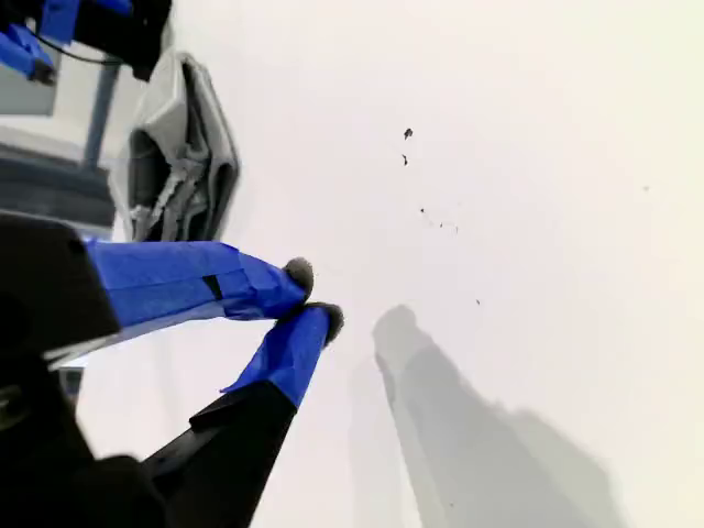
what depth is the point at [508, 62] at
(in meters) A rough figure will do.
0.13 meters
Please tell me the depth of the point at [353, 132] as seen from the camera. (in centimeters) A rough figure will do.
19 centimeters
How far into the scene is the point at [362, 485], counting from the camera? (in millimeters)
153 millimeters
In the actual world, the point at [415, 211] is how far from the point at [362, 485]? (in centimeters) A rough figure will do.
9 centimeters
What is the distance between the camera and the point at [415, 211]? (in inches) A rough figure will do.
6 inches
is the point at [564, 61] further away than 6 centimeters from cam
Yep
